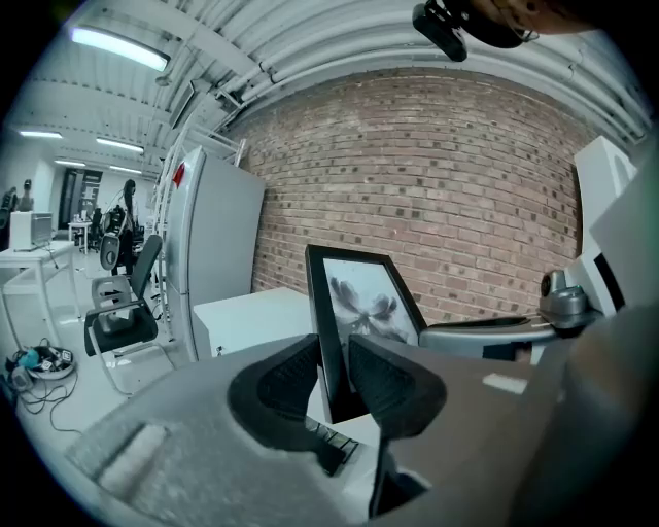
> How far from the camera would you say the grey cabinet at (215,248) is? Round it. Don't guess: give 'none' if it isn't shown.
33 in
